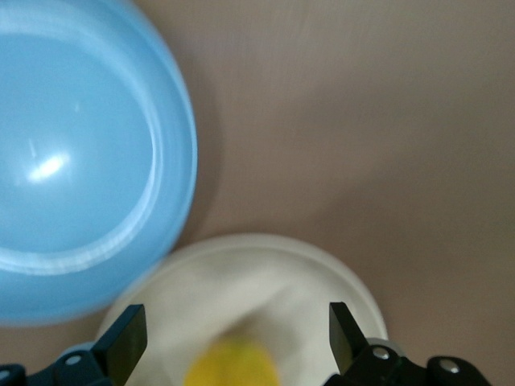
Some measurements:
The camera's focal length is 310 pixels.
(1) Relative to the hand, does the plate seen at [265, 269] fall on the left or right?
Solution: right
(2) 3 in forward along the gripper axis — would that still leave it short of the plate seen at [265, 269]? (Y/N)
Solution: N
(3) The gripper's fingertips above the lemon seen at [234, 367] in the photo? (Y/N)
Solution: Y
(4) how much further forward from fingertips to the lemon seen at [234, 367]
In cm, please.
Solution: 3.2 cm
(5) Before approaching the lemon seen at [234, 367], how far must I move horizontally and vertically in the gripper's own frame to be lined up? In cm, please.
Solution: left 0.5 cm and down 5.7 cm
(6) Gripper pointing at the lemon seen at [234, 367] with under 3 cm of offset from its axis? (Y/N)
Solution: N
